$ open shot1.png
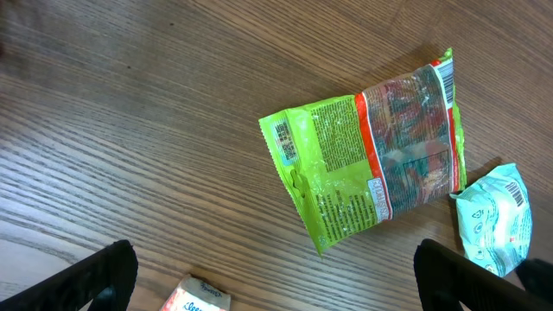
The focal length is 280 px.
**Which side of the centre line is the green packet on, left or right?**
right

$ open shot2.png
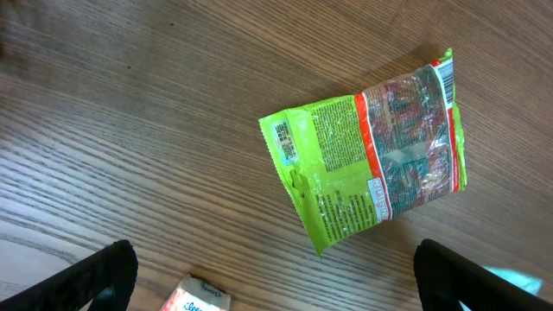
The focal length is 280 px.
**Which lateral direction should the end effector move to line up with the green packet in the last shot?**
right

